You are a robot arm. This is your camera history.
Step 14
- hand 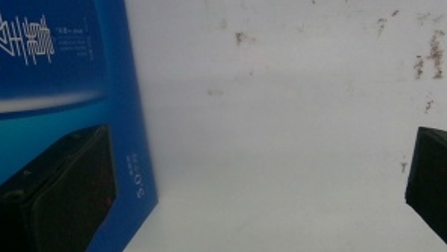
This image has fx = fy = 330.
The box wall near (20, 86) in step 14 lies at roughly 4.9 inches from the camera.
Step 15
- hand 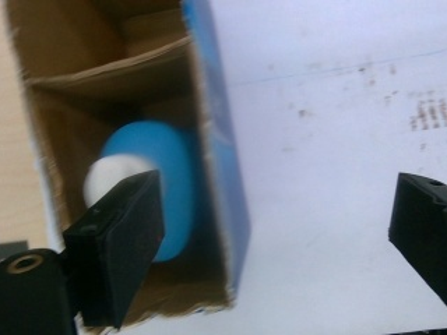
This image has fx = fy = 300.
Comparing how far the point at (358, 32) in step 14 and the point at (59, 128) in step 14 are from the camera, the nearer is the point at (59, 128) in step 14.
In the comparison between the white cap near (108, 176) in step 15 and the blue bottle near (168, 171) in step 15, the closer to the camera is the white cap.
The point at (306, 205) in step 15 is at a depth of 12.8 inches.
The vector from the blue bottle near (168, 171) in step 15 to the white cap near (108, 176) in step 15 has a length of 1.5 inches.
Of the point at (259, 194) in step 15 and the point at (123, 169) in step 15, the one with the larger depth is the point at (259, 194) in step 15.
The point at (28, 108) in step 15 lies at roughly 7.0 inches from the camera.
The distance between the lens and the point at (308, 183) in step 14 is 9.4 inches.
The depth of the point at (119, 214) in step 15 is 3.0 inches.
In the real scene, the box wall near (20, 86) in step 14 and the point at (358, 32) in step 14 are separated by 7.5 inches, point to point.
